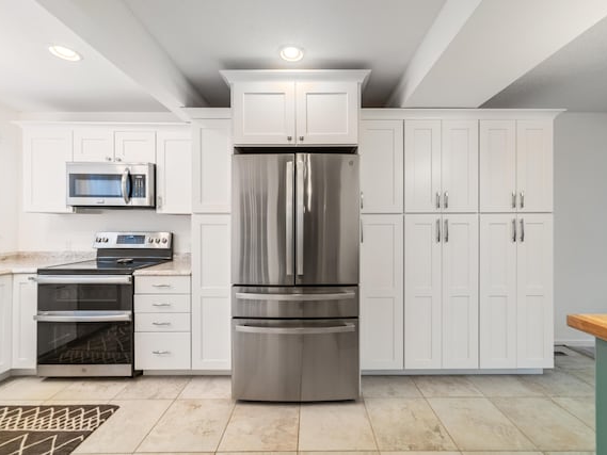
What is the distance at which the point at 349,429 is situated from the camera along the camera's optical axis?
208 centimetres

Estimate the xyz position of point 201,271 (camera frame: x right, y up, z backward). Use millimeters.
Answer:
(-851, -365, -2746)

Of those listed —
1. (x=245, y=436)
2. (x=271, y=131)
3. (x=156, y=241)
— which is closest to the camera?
(x=245, y=436)

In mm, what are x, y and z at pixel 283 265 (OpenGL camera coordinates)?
(-143, -276, -2349)

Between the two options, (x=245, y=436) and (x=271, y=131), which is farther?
(x=271, y=131)

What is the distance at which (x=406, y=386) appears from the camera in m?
2.66

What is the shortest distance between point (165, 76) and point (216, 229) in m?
1.22

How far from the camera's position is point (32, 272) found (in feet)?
9.19

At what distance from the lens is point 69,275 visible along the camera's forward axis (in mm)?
2742

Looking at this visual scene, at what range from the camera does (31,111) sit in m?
3.49

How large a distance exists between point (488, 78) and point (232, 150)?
1910mm

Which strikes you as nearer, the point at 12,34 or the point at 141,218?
the point at 12,34

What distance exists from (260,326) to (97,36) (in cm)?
199

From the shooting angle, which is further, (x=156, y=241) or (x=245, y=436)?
(x=156, y=241)

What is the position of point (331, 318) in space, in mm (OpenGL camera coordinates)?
(203, -656, -2354)

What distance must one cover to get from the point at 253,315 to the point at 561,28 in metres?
2.47

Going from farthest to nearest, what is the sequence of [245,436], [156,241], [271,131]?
[156,241] → [271,131] → [245,436]

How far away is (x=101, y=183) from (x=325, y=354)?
255cm

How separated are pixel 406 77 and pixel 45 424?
3566 mm

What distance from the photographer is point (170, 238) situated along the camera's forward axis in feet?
11.1

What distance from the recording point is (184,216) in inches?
136

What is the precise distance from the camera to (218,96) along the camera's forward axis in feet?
10.6

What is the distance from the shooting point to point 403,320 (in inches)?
108
